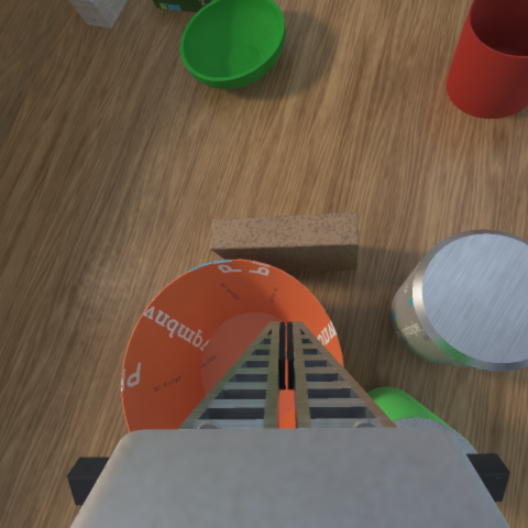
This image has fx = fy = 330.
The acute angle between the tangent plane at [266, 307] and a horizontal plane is 63 deg.
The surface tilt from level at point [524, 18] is 89 deg.
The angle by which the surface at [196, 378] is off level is 62 deg.
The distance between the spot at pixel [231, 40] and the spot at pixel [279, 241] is 29.5 centimeters.
